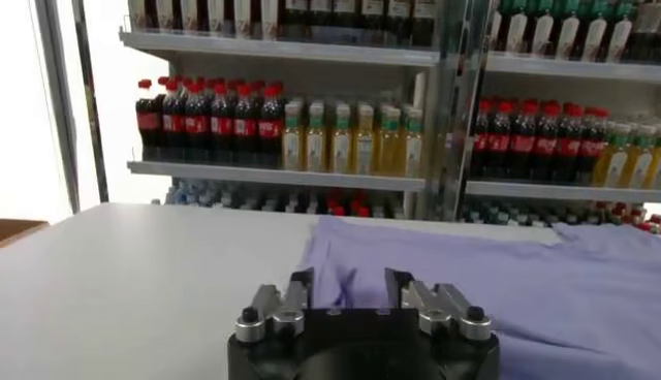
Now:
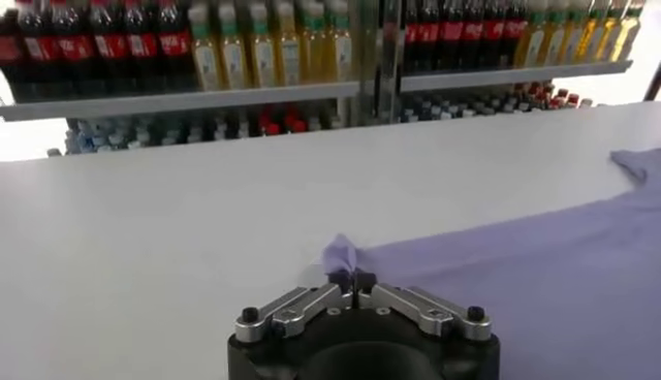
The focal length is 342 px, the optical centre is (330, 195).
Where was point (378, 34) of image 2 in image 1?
[447, 139]
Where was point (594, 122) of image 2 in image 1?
out of view
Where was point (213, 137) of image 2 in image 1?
[284, 210]
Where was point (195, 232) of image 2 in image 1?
[244, 279]
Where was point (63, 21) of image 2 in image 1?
[193, 104]
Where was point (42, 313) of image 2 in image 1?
[114, 315]
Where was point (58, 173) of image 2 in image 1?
[155, 214]
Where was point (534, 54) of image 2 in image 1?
[616, 174]
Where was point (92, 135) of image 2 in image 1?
[187, 193]
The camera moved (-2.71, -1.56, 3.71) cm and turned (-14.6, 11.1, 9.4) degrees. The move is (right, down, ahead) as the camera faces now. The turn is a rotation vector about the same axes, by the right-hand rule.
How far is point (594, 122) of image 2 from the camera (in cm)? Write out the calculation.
Same point in image 1: out of view, so can't triangulate
Estimated depth ≈ 49.8 cm
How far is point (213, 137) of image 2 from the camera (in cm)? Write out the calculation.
Same point in image 1: (284, 210)
Lens distortion: small
Without the rotation = (284, 210) rotated by (14.6, -11.1, -9.4) degrees = (208, 134)
Disparity in x = 208 - 213 = -5 px, too small to triangulate
Estimated depth ≈ 103.6 cm
